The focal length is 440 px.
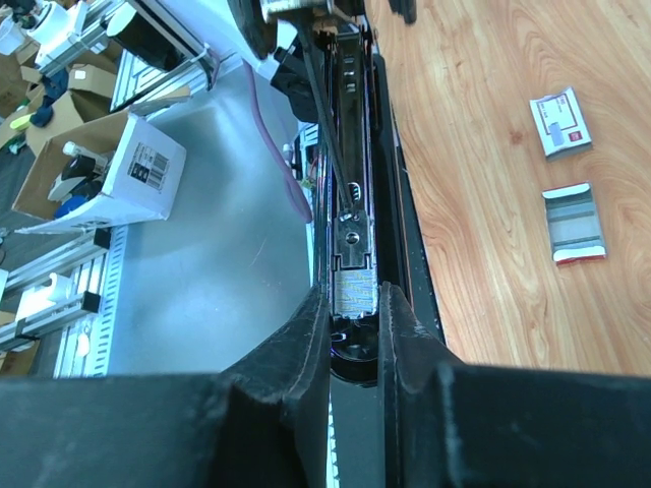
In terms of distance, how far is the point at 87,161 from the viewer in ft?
2.268

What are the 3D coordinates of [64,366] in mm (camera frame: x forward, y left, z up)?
(669, 386, -182)

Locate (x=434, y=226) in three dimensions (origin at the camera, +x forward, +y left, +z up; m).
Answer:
(0.430, -0.110, 0.018)

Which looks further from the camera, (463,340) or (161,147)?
(161,147)

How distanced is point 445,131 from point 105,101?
3046 mm

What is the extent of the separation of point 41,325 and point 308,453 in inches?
30.96

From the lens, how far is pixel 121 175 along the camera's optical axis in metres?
0.608

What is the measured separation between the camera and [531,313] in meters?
0.351

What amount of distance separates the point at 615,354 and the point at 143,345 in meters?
0.541

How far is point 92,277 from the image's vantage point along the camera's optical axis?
72.5 cm

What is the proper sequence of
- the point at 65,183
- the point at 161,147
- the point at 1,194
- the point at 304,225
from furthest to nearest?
the point at 1,194 > the point at 65,183 > the point at 161,147 > the point at 304,225

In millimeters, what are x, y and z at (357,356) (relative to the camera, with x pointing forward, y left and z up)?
(122, -9, -31)

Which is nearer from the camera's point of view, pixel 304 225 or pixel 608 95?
pixel 608 95

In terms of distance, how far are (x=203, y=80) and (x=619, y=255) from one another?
69.2cm

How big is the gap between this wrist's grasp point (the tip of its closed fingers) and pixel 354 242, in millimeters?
28

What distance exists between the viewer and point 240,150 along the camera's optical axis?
646 mm

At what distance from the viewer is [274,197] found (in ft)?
1.863

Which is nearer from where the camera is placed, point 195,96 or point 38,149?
point 195,96

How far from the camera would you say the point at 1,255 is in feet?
9.338

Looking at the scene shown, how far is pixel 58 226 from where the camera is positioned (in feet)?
2.279

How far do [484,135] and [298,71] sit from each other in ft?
0.647

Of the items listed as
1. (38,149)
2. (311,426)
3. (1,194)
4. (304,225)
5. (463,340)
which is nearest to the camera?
(311,426)

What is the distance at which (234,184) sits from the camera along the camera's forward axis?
24.57 inches

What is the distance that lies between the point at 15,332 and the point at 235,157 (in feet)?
1.533

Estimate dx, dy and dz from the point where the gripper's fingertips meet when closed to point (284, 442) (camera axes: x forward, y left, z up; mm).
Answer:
(-95, 9, -8)

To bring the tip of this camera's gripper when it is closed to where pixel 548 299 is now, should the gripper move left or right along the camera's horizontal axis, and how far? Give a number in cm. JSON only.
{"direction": "right", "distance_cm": 18.0}

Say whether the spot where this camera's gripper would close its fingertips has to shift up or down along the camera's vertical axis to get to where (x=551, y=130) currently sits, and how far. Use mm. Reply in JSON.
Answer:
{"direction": "up", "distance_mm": 122}
